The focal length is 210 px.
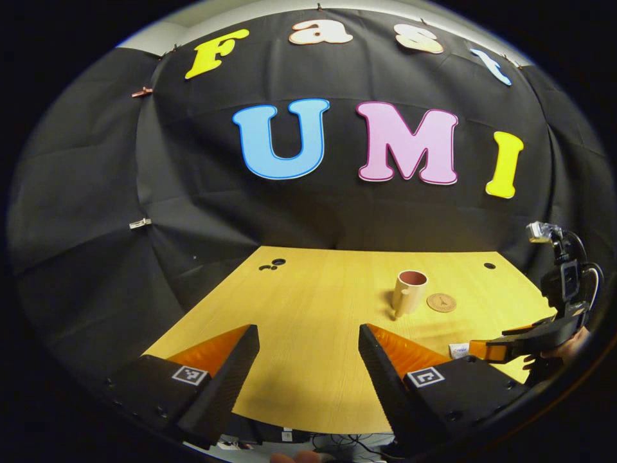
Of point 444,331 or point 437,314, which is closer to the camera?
point 444,331

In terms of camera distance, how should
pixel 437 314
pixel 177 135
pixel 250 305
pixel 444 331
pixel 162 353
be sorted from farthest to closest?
1. pixel 177 135
2. pixel 250 305
3. pixel 437 314
4. pixel 444 331
5. pixel 162 353

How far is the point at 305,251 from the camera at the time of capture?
84.2 cm

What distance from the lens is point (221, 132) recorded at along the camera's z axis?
0.62 m

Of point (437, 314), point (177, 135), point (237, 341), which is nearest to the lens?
point (237, 341)

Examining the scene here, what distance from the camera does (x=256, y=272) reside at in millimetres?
691

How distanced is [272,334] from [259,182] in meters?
0.56

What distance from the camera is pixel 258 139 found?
0.62 metres

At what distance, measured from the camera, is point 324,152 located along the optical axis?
2.066 ft

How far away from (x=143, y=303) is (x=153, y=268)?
0.532 feet

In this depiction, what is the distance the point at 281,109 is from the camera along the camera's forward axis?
1.884 feet

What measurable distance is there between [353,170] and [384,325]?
0.53m

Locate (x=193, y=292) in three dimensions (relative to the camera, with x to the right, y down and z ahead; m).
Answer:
(-0.491, 0.294, 0.743)

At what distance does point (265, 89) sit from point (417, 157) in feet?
1.93

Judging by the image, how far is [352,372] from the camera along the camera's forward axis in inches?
11.65

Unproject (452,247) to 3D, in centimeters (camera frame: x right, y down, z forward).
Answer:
(60.5, 7.5, 71.2)

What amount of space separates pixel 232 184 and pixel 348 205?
0.43m

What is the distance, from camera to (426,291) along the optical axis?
51.6 centimetres

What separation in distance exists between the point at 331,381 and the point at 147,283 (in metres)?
0.70

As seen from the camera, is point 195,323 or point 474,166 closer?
point 195,323

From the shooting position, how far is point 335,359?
33.6cm

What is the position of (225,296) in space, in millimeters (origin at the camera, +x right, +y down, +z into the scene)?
(-246, 219, 548)
